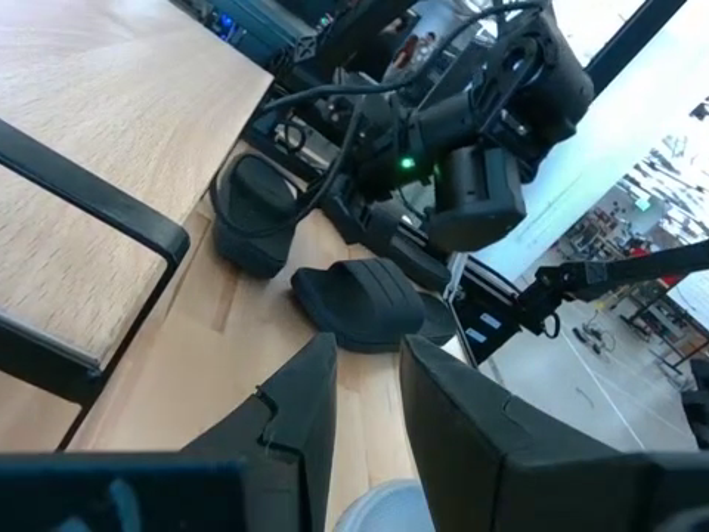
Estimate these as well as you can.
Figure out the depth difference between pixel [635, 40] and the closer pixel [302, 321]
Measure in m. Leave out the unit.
0.241
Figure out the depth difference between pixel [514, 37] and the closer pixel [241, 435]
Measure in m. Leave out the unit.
0.294
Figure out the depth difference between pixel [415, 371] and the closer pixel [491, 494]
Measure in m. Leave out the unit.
0.028
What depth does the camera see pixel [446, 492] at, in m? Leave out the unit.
0.077
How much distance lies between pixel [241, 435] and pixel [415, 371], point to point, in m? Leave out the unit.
0.039
